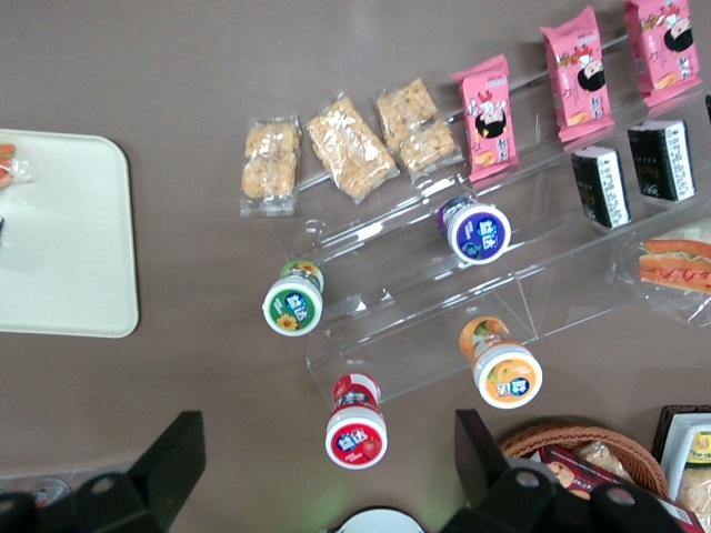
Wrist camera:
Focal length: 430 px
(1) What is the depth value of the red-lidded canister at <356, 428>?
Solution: ~37.6 centimetres
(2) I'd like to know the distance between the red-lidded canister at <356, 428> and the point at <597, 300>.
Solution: ~37.6 centimetres
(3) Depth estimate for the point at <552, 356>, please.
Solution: ~61.0 centimetres
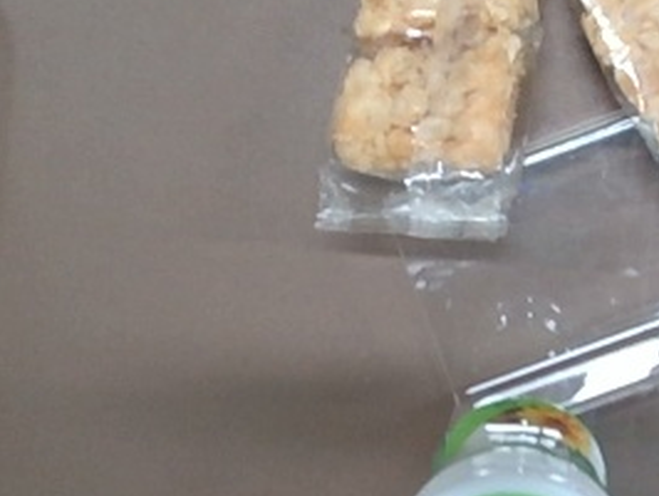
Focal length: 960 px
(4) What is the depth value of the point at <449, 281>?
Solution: ~36.8 centimetres
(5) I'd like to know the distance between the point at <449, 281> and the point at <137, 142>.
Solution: ~13.2 centimetres
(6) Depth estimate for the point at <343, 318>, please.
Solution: ~37.8 centimetres
